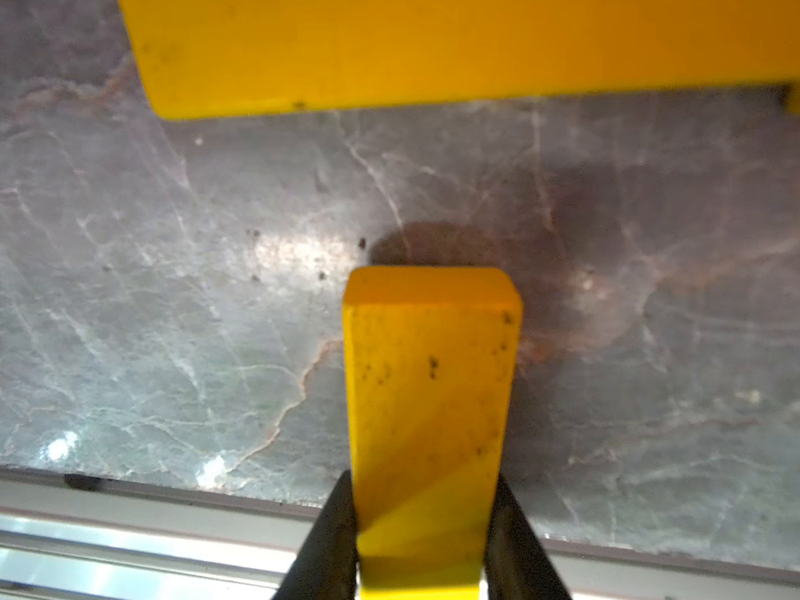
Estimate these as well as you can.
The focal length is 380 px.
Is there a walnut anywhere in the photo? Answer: No, there is no walnut in view.
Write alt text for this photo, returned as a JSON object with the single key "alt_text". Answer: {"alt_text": "A yellow block between dark gripper tips over a grey, veined, marble-like surface, with another yellow piece at the top edge."}
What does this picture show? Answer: It shows a close view of a speckled yellow block between dark gripper tips, with a second yellow piece above it on a shiny grey marble-like surface and a metallic strip along the bottom.
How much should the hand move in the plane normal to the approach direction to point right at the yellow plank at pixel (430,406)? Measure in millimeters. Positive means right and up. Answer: +2, +36
